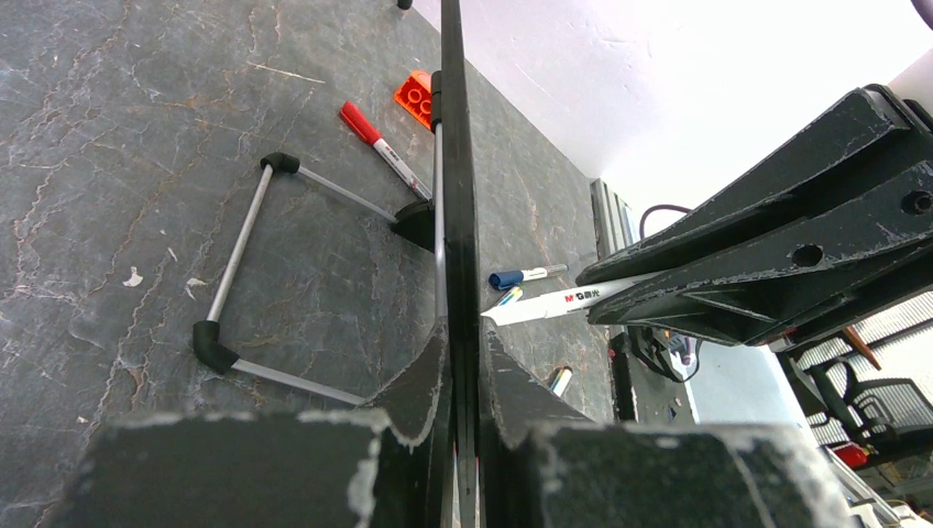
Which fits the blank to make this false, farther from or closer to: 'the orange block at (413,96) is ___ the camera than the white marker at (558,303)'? closer to
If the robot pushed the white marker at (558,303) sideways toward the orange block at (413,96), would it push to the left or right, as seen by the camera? left
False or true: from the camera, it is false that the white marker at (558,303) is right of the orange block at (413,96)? false
